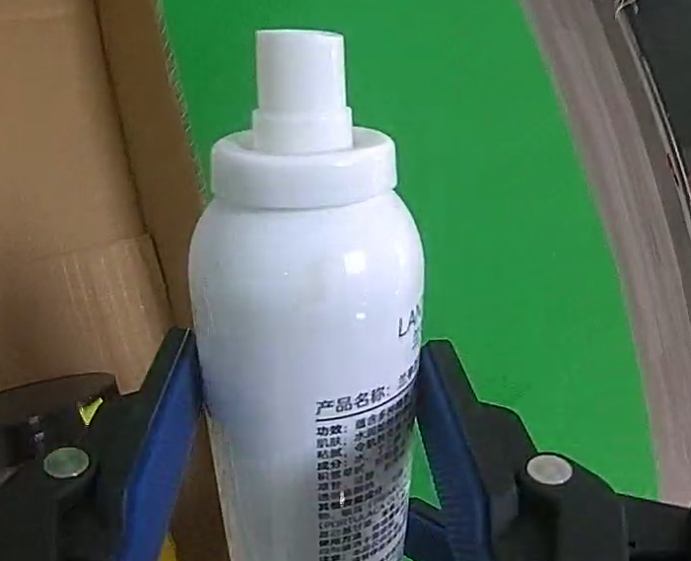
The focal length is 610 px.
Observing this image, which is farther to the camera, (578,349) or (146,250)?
(578,349)

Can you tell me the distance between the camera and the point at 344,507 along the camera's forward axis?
0.107m

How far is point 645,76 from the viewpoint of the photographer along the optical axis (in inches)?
77.16

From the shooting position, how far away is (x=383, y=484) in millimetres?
111

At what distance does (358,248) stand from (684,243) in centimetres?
232.1

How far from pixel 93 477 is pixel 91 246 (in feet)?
0.698

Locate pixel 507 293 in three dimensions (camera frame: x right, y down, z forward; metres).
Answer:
(0.117, 0.011, 0.430)

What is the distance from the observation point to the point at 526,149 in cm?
46.6

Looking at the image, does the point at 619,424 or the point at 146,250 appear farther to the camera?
the point at 619,424

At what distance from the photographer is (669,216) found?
205.4 centimetres

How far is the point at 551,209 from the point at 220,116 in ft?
0.942

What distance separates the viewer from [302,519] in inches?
4.20

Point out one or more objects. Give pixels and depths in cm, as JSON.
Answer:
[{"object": "white spray bottle", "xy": [304, 277], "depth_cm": 9.1}, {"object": "open cardboard box", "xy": [127, 21], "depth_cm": 24.8}]

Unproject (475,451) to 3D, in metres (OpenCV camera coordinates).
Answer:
(0.019, 0.025, 0.084)

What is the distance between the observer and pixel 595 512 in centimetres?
7.0

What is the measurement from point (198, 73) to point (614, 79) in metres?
2.082

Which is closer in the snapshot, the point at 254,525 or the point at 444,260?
the point at 254,525

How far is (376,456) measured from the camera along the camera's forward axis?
0.350 ft
